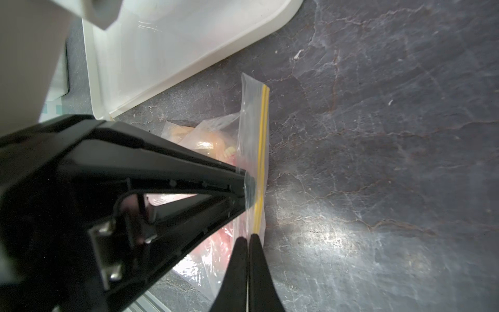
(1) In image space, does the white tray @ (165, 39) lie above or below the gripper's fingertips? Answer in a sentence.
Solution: In the photo, the white tray @ (165, 39) is above the gripper's fingertips.
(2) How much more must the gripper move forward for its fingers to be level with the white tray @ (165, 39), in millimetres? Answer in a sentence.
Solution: For the fingertips to be even with the white tray @ (165, 39), the arm must advance 201 mm.
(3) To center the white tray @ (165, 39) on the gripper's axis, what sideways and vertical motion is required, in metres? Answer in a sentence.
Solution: To line the gripper up with the white tray @ (165, 39) in its own frame, it should move 0.11 m to the left and 0.11 m up.
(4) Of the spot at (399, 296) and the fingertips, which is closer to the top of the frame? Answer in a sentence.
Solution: The fingertips are closer to the top edge than the spot at (399, 296).
